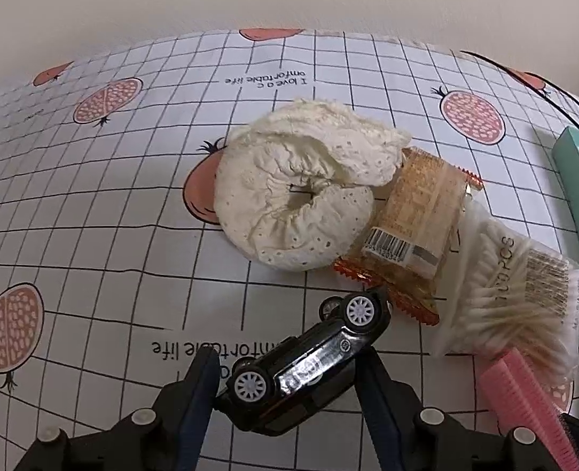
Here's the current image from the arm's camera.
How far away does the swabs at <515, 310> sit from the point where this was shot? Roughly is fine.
It's 12 cm away.

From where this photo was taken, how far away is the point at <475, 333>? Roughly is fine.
Maybe 12 cm.

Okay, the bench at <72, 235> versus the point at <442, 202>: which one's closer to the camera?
The point at <442, 202>, I think.

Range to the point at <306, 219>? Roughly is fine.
The depth is 15 cm.

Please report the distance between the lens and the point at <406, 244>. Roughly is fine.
Close to 14 cm.

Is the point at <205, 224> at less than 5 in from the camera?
Nope

